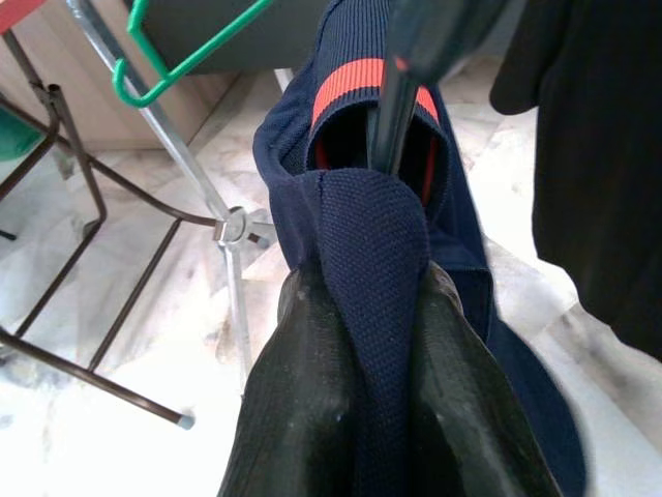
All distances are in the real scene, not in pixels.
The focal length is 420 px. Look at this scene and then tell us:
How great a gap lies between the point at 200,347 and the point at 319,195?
90.0cm

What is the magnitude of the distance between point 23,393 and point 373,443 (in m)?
1.17

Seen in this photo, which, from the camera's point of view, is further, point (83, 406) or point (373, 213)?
point (83, 406)

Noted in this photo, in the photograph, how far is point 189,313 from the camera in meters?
0.95

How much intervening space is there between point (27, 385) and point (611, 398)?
1181mm

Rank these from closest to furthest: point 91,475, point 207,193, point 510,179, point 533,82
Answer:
point 533,82 < point 207,193 < point 91,475 < point 510,179

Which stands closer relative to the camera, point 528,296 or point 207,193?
point 207,193

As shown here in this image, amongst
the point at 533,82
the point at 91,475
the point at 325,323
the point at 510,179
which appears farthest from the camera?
the point at 510,179

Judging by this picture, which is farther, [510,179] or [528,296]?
[510,179]

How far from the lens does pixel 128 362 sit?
35.97 inches

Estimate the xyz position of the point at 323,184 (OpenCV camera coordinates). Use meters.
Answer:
(-0.002, -0.011, 0.071)

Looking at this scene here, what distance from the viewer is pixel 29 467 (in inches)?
32.85

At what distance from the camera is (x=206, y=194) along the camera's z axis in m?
0.63

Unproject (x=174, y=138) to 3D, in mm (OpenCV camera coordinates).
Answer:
(-215, -148, 559)

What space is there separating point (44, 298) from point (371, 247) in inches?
42.33

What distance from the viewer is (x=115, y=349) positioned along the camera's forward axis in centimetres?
94.3

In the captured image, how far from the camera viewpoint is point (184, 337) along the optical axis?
92.0cm

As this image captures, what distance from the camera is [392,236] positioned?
0.07 m

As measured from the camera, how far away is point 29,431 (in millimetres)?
880

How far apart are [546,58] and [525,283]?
48.7 cm

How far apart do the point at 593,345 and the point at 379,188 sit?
2.626ft

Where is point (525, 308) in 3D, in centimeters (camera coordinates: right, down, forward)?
(36.0, 11.2, 78.0)

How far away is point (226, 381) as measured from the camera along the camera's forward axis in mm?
837
